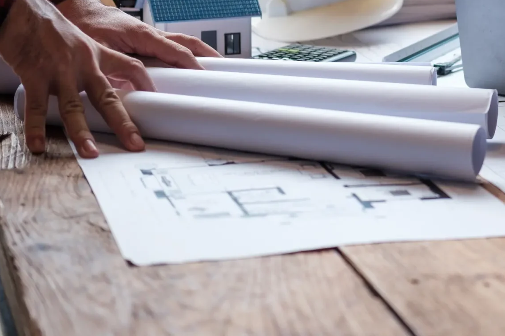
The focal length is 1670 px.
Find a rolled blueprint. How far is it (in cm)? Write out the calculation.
Pixel: (300, 131)
Endpoints: (17, 100), (485, 154)
Size in pixels = sqrt((485 - 17)**2 + (154 - 100)**2) = 471 px
Real size ~ 44.6 cm
Distance = focal length * real size / size in pixels = 1670 * 44.6 / 471 = 158.1 cm
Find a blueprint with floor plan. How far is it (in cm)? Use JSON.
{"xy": [274, 203], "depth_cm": 148.4}
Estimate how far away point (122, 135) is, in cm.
162.7
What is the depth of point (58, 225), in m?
1.431
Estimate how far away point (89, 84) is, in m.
1.645
